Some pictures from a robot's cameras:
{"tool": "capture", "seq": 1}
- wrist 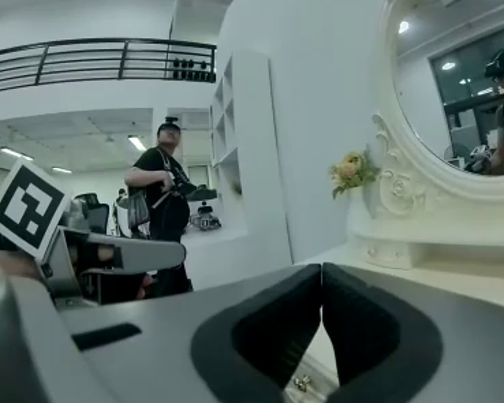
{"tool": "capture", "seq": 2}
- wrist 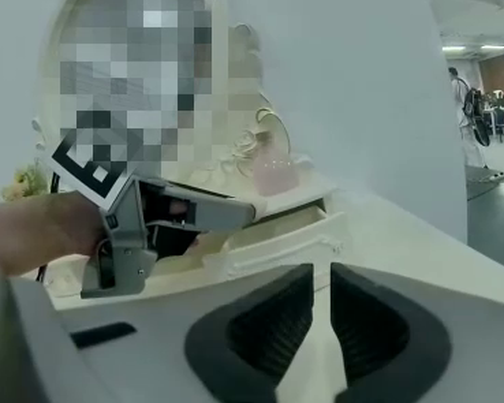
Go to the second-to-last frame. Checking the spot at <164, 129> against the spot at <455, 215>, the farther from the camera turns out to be the spot at <164, 129>.
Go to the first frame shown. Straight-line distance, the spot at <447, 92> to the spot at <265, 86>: 109 cm.
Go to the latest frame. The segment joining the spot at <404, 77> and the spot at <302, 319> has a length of 55 cm.
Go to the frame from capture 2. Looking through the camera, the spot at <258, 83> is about 37 cm away.
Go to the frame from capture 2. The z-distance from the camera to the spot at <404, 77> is 34 cm.
